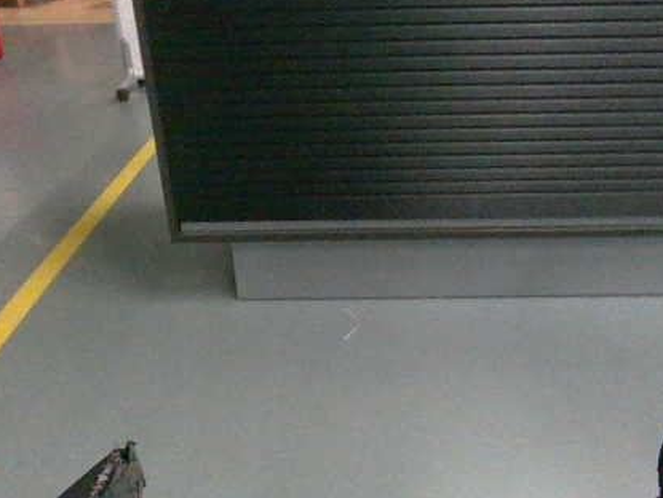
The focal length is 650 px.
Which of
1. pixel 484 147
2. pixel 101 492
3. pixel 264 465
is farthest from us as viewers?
pixel 484 147

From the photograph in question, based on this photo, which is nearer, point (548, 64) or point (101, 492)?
point (101, 492)

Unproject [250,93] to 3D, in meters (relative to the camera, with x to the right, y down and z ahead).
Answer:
(-0.128, -0.244, 1.039)

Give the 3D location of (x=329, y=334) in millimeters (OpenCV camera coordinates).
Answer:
(-2, 153, 1140)

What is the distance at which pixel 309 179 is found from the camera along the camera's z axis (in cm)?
109.3

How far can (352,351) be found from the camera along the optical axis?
1.09 metres

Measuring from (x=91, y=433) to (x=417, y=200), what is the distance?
635 millimetres

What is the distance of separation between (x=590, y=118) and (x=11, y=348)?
41.07 inches

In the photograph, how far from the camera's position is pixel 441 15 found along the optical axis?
97.9 centimetres

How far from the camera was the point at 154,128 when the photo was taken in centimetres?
107.5

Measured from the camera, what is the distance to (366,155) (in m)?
1.07

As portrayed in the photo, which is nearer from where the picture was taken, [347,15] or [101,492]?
[101,492]

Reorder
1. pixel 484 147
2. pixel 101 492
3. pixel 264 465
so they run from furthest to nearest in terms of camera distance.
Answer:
pixel 484 147 → pixel 264 465 → pixel 101 492

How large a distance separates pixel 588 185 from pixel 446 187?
237mm

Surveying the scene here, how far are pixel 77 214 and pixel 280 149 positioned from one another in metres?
0.81

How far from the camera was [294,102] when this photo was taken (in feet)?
3.42

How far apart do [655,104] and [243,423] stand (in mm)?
806

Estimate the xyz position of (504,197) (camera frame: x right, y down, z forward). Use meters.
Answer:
(0.292, -0.087, 1.093)

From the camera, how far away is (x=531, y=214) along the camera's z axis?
110.5 cm

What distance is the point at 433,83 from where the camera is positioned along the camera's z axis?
1.02m

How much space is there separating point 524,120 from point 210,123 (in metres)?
0.50

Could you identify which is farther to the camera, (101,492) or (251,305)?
(251,305)

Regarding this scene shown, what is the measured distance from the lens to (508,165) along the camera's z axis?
1070 millimetres
